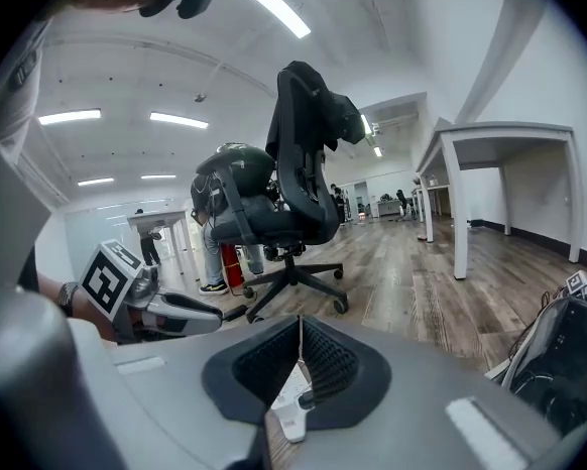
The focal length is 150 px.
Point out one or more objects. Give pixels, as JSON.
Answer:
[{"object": "strip", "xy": [287, 409]}]

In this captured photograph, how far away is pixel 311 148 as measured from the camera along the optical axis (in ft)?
1.99

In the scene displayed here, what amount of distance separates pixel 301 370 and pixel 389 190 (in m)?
5.83

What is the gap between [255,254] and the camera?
126.3cm

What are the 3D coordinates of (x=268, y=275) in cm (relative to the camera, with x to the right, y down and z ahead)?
(-14.7, 24.0, 86.9)

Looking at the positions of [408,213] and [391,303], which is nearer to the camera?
[391,303]

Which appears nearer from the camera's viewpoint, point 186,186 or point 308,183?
point 308,183

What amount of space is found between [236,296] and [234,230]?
0.57 metres

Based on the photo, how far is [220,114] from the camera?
308.8 cm

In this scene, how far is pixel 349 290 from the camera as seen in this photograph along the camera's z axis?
74.1 cm

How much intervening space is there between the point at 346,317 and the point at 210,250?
908 mm

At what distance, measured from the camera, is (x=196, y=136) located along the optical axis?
3656mm

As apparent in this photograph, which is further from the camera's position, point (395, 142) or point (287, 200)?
point (395, 142)

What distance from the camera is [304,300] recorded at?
75.7 centimetres

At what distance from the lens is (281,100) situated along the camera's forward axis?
45.9 centimetres

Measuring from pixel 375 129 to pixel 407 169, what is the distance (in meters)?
1.85

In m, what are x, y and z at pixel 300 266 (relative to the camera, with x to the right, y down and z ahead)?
(0.039, 0.194, 0.911)

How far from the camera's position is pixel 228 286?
1.09m
